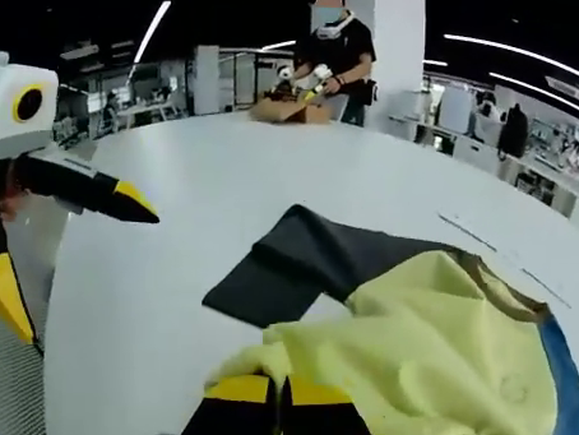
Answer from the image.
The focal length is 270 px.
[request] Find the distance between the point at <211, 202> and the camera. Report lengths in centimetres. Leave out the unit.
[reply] 41.6
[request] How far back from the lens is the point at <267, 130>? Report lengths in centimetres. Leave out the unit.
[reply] 98.1
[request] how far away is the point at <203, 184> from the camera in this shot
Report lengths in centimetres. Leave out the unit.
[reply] 48.6
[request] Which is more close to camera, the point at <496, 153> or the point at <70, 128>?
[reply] point at <496, 153>
